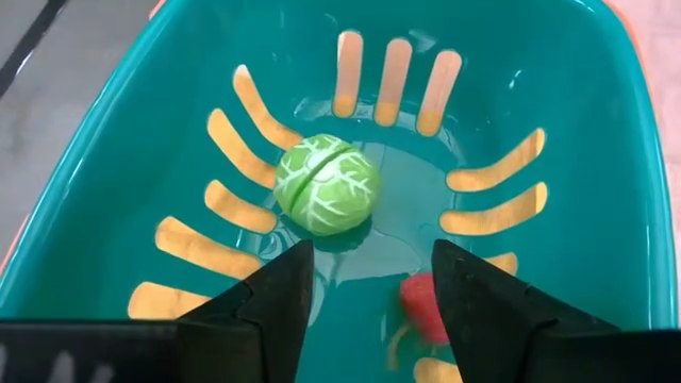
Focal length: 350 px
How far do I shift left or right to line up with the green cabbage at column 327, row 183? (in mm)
17 mm to the left
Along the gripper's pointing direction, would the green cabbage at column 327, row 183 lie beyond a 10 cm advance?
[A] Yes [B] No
[B] No
